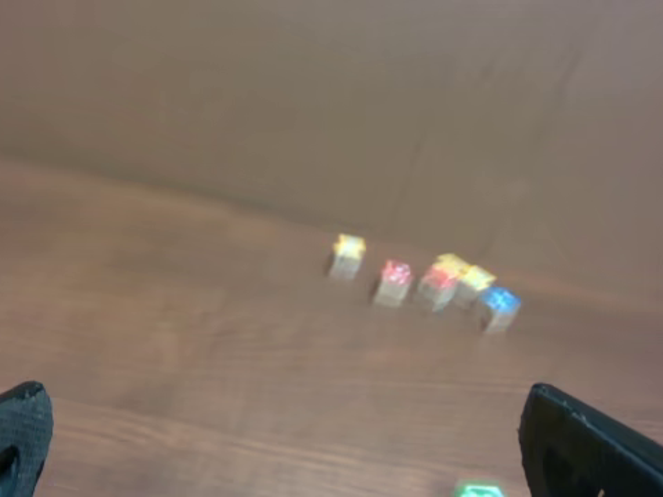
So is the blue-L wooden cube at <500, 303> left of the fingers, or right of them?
right

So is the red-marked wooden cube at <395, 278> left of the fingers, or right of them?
right

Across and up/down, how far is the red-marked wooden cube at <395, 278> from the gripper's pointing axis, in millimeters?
123 to the right; 166 down

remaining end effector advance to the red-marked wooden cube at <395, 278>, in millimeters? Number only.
347

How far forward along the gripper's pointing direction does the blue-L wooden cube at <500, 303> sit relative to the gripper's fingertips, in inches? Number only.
13.0

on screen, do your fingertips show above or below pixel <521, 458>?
above

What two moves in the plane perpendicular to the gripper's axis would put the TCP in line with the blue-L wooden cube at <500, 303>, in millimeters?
234 to the right; 187 down

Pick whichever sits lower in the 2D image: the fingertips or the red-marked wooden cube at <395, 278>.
the fingertips

